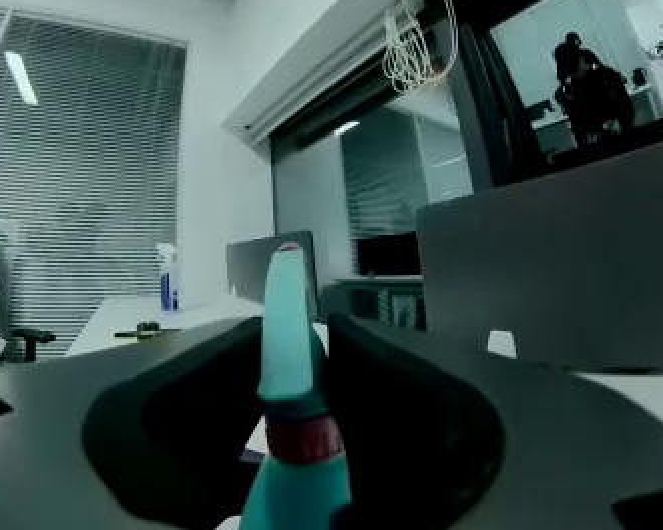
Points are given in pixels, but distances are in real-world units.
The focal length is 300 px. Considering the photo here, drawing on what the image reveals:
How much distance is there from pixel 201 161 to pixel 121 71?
2.415 ft

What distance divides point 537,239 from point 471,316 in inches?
5.83

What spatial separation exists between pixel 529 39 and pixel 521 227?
91.2 centimetres

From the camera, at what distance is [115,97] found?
4.119 ft

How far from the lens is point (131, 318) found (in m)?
0.892

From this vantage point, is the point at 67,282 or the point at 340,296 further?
the point at 340,296

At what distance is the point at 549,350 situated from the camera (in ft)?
1.180

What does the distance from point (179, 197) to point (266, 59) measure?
0.891 meters

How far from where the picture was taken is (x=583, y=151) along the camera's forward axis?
76.3 cm

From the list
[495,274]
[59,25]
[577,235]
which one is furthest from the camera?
[59,25]

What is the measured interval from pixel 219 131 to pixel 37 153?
1042 mm

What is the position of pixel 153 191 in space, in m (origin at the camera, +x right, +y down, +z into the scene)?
(-0.959, -0.353, 1.450)

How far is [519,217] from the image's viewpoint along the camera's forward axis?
36.6 cm

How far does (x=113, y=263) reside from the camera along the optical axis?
4.441 ft

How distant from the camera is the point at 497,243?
0.398 metres

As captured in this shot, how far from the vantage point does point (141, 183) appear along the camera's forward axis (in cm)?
140.5

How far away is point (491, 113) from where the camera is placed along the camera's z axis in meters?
0.734

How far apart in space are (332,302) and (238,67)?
5.134 ft

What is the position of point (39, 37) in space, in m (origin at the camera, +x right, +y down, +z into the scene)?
(-1.638, -1.136, 0.912)

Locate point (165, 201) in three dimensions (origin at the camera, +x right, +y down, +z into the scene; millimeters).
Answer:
(-902, -308, 1496)

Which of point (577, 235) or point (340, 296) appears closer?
point (577, 235)

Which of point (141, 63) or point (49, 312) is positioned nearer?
point (49, 312)

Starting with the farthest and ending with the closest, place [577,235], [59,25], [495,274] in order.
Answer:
[59,25] > [495,274] > [577,235]
